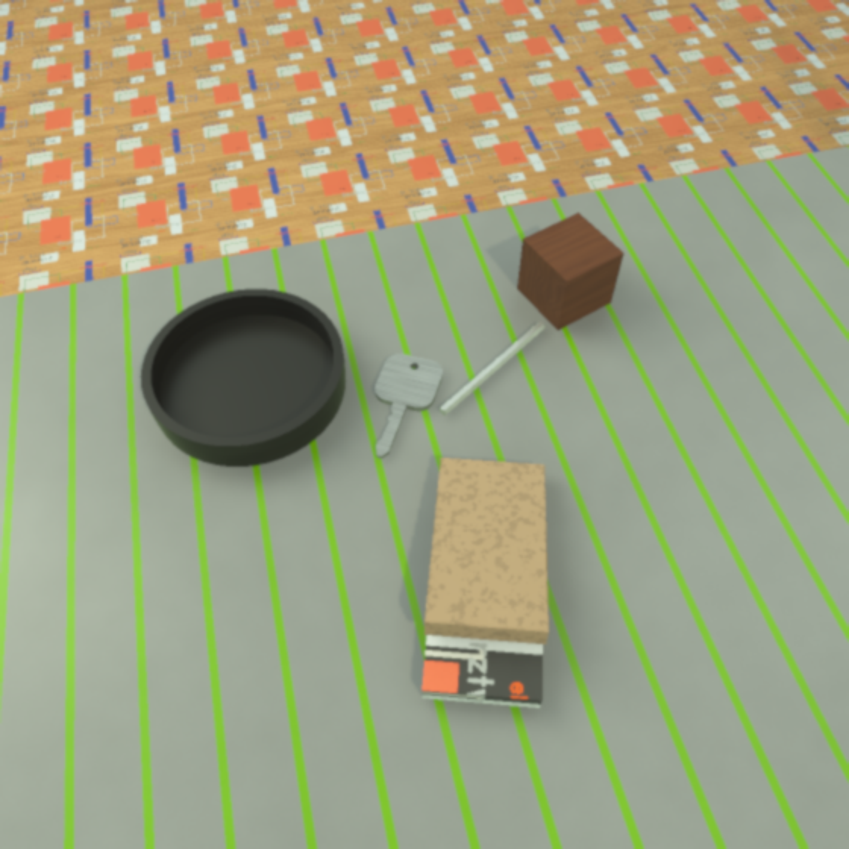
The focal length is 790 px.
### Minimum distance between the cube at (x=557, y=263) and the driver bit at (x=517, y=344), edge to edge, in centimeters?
around 0.5 cm

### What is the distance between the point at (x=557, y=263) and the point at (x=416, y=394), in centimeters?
around 8.6 cm

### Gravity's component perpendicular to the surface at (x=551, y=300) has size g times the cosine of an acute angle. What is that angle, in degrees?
around 90°

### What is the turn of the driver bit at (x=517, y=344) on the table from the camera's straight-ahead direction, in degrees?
around 45°

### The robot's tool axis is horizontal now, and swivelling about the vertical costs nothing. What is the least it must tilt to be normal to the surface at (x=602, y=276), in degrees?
around 0°

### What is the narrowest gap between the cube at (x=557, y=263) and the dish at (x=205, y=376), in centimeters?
around 9.3 cm

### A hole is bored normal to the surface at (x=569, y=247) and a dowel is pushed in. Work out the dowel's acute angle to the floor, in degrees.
around 90°

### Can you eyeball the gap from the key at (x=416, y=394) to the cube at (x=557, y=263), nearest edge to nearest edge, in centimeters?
around 5.9 cm

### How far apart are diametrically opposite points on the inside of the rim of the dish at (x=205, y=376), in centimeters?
around 7.9 cm

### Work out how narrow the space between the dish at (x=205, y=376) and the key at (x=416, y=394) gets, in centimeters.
around 1.3 cm

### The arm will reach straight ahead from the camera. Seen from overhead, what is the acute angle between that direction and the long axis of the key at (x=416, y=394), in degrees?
around 18°

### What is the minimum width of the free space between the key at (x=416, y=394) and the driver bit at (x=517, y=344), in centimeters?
around 0.4 cm

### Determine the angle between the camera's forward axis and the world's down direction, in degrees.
around 35°

